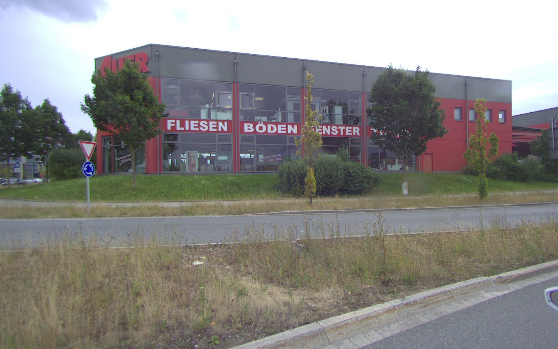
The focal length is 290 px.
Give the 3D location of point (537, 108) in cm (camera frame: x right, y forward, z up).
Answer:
(4611, 5154, 1169)

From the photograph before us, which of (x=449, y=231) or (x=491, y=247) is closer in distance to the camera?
(x=491, y=247)

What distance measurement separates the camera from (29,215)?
400 inches

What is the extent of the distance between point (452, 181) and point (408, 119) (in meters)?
7.39

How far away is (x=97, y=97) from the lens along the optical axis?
58.7 ft

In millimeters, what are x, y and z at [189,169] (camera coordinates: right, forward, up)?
(-8081, 25282, 609)

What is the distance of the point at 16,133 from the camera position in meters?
22.9

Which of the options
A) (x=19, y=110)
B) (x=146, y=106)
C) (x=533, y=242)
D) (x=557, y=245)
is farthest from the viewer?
(x=19, y=110)

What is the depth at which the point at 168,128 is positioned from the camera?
24831 mm

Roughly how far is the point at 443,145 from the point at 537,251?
30663 millimetres

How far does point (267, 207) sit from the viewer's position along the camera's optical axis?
11969 millimetres

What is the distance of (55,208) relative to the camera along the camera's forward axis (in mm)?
12120

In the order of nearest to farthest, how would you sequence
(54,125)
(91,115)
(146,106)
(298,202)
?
(298,202) → (91,115) → (146,106) → (54,125)

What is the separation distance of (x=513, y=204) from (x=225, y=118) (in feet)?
70.4

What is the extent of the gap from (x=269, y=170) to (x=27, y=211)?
61.3 feet

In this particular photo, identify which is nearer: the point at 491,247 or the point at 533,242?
the point at 491,247

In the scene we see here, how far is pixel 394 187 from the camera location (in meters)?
22.9

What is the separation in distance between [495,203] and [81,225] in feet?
59.8

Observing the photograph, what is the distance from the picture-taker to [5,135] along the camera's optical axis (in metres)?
22.2

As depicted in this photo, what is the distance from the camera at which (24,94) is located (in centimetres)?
2507

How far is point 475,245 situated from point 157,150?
2380 centimetres

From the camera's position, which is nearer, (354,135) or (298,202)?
(298,202)

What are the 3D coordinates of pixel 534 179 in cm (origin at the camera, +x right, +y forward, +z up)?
(2598, 2938, -29)
